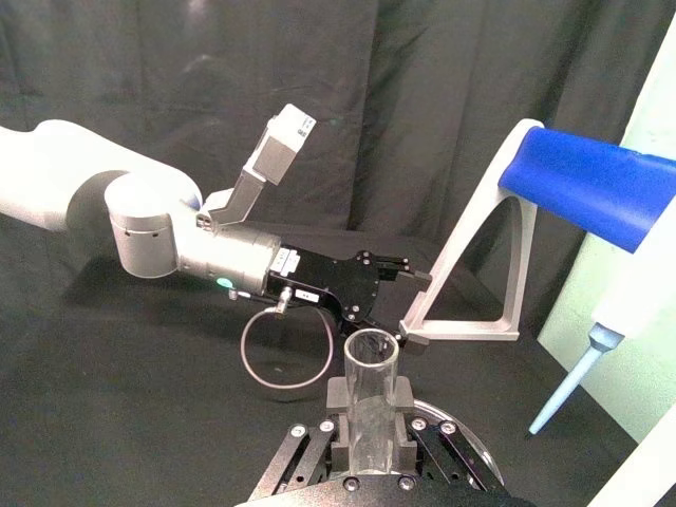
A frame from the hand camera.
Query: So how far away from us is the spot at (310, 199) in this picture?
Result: Approx. 81.1 centimetres.
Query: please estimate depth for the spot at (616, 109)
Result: Approx. 76.5 centimetres.
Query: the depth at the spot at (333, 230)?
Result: Approx. 83.2 centimetres.
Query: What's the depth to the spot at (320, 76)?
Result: Approx. 70.8 centimetres.
